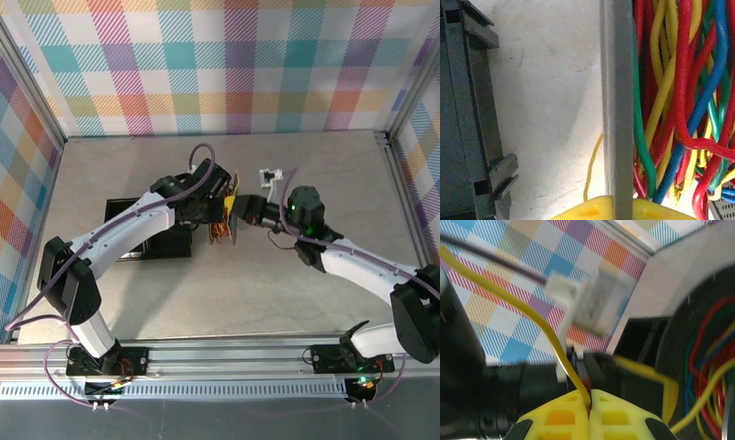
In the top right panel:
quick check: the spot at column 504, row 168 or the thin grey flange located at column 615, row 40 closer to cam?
The thin grey flange located at column 615, row 40.
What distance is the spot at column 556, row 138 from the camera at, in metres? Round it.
0.25 metres.
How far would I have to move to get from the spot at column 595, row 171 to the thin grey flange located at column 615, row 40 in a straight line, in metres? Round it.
0.21 metres.
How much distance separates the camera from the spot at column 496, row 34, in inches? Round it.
10 inches.
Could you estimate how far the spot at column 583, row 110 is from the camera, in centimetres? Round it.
25 centimetres.
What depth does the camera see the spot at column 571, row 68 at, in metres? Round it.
0.25 metres.
